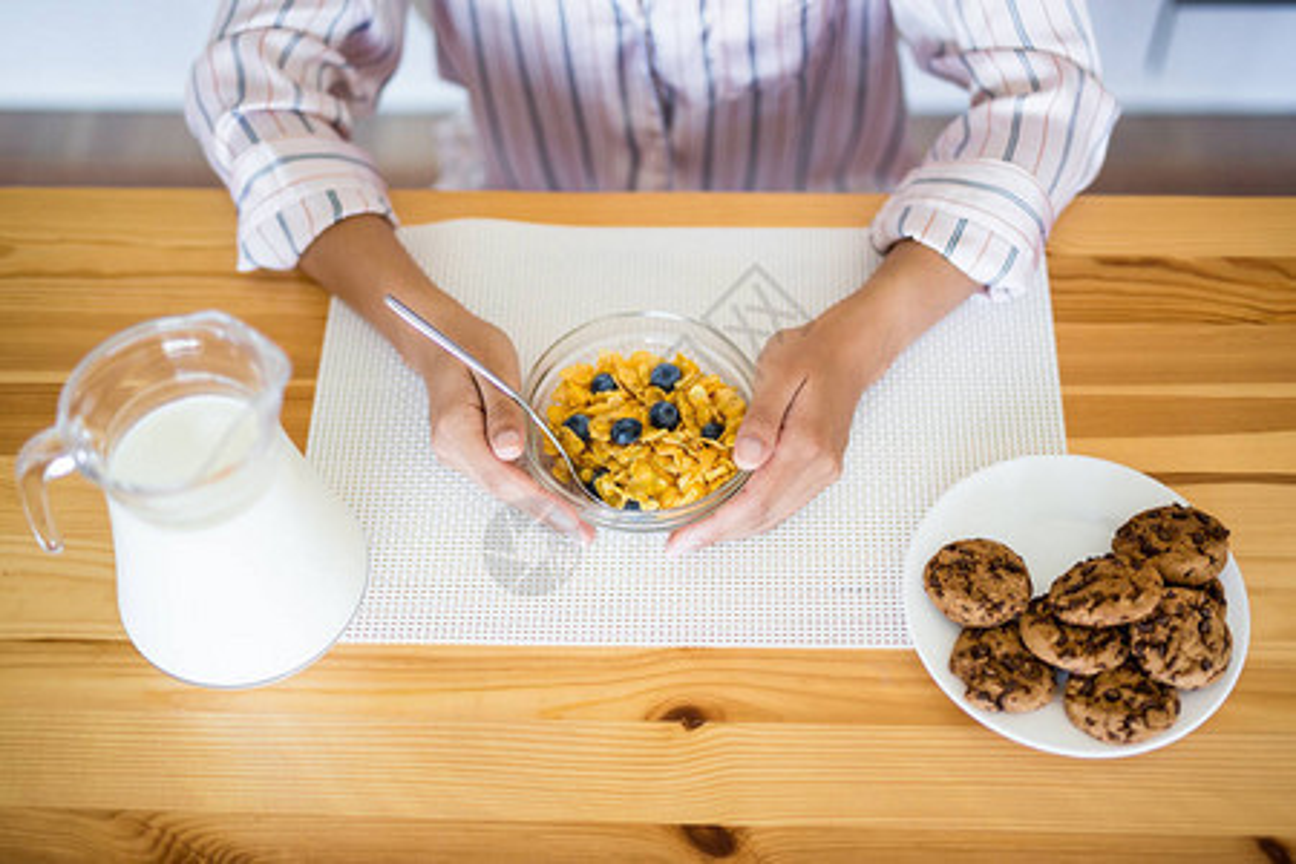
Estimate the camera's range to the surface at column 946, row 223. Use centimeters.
101.0 cm
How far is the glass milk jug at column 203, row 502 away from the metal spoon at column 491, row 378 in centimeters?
19.1 cm
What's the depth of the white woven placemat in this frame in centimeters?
92.9 cm
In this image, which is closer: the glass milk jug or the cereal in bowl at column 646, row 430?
the glass milk jug
